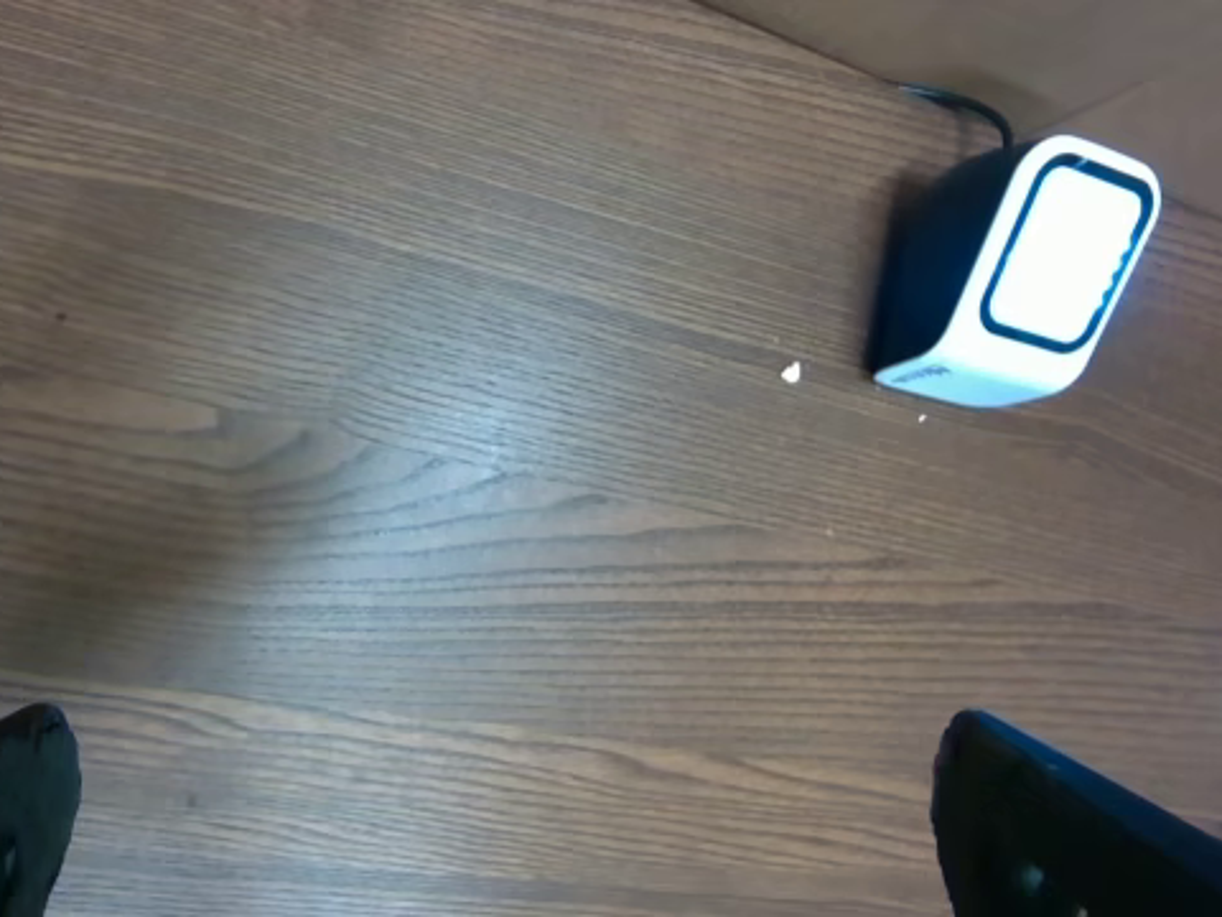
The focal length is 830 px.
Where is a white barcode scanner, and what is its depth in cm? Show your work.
Position in the image: (1019, 240)
Endpoints: (942, 399), (1068, 138)
Size in the image = √((1068 - 942)² + (399 - 138)²) = 290 px
Actual size ≈ 13.6 cm
Depth = focal length · actual size / size in the image = 830 · 13.6 / 290 = 38.9 cm
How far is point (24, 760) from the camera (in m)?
0.083
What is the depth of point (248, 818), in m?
0.365
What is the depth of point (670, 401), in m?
0.419
